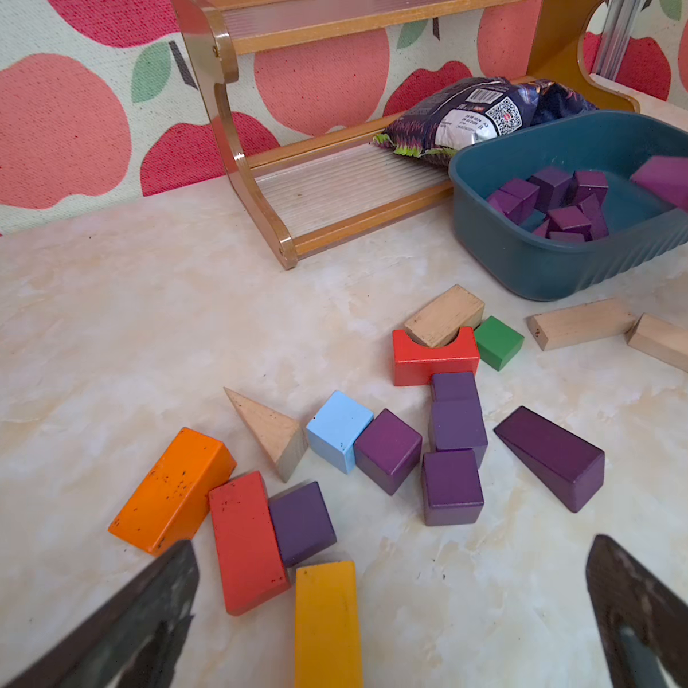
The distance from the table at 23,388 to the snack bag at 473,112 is 450mm.
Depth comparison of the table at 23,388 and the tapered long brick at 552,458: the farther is the table.
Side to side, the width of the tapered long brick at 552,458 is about 33mm.
